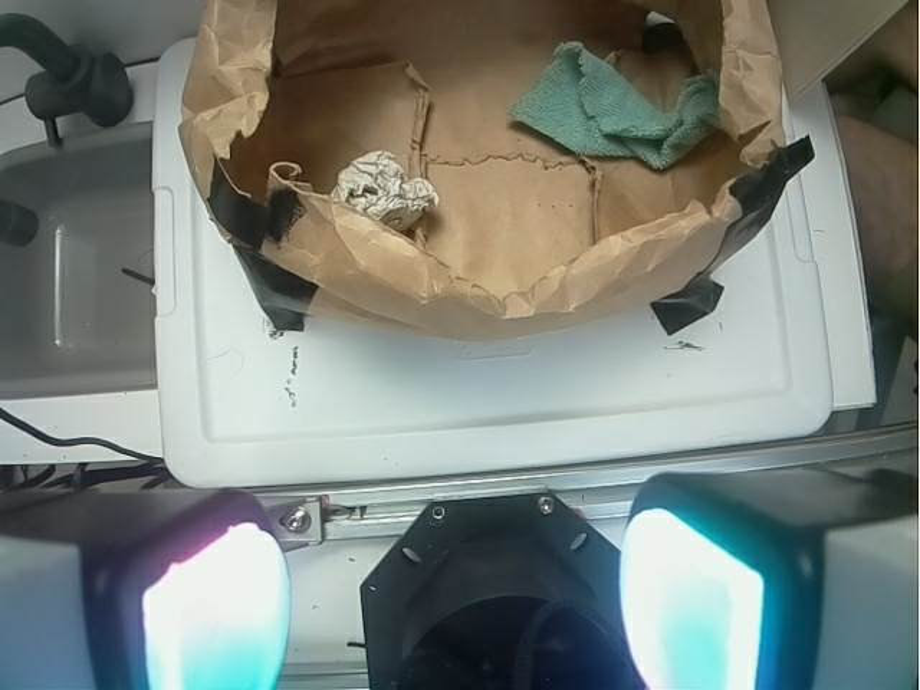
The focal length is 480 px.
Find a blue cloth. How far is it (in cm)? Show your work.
Position in the image: (611, 108)
Edge pixels: (534, 88), (711, 130)
Span in the image = √((711 - 534)² + (130 - 88)²) = 182 px
True span ≈ 10.2 cm
Distance = focal length × true span / span in the image = 480 × 10.2 / 182 = 26.9 cm
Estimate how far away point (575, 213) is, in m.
0.284
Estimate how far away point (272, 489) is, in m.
0.283
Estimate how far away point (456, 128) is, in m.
0.290
